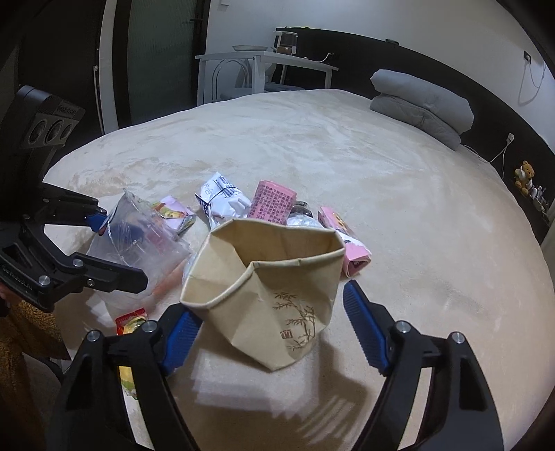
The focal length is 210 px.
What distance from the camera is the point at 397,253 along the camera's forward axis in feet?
0.691

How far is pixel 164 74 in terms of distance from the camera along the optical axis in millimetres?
1011

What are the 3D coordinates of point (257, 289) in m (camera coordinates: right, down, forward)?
(-0.008, 0.028, 0.098)

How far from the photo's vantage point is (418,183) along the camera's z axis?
341mm

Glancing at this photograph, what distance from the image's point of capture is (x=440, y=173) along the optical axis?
0.431 meters

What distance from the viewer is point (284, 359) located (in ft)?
0.375

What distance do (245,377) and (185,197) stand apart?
20.6cm

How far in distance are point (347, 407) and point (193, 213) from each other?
0.736 feet

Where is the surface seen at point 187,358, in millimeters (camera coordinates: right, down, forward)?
(-62, 92, 125)

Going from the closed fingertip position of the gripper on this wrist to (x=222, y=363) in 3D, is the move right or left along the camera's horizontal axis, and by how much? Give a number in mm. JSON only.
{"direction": "left", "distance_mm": 37}

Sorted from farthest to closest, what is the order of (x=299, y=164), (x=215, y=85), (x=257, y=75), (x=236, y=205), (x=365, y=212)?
1. (x=215, y=85)
2. (x=257, y=75)
3. (x=299, y=164)
4. (x=365, y=212)
5. (x=236, y=205)

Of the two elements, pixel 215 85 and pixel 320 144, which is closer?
pixel 320 144

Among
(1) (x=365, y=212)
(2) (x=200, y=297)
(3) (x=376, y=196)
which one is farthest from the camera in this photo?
(3) (x=376, y=196)

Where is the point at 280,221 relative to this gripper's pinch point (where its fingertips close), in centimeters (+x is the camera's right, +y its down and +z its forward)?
(0.4, -4.4, 4.0)

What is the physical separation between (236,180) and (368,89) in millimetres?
1729

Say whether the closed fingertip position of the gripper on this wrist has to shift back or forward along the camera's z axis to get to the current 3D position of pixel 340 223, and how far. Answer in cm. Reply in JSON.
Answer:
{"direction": "forward", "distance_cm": 5.6}

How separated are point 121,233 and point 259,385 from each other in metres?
0.136

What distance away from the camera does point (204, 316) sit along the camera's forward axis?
86 millimetres

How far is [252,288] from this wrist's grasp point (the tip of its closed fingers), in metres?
0.037

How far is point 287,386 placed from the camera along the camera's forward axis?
115mm

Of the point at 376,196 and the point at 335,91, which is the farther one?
the point at 335,91

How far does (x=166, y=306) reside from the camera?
0.150m

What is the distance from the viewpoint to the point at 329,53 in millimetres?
1296

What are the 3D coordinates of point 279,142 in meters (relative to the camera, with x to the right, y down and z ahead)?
(0.010, -0.170, 0.387)

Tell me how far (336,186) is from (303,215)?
0.137 m

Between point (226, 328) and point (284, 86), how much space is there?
1.960m

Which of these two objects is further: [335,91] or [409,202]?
[335,91]
